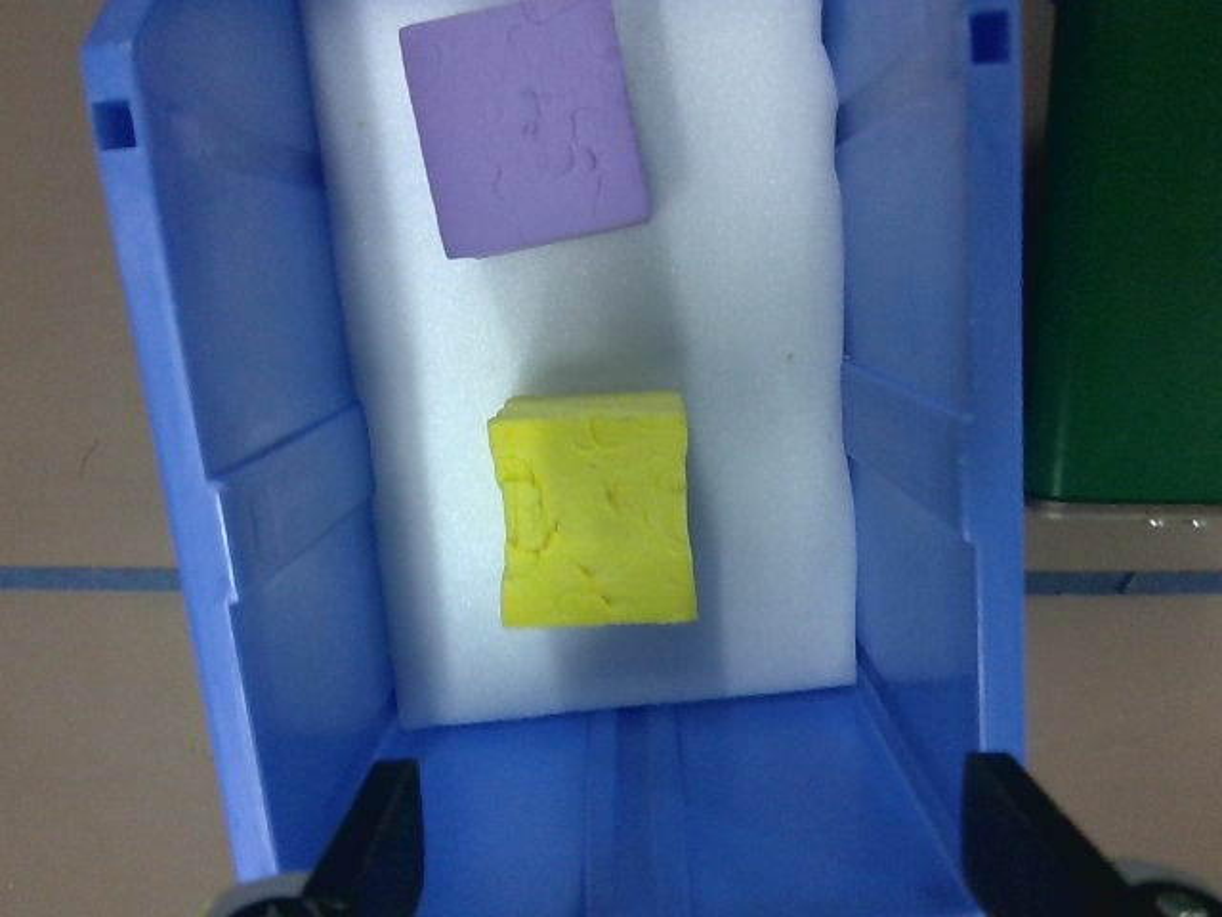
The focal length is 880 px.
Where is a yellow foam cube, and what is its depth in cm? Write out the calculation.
Location: (592, 511)
Opposite edges: (505, 515), (688, 506)
Size in the image = √((688 - 505)² + (515 - 506)²) = 183 px
Actual size ≈ 5.2 cm
Depth = focal length × actual size / size in the image = 880 × 5.2 / 183 = 25.0 cm
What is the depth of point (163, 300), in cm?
20.0
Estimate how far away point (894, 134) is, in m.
0.234
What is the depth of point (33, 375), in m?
0.341
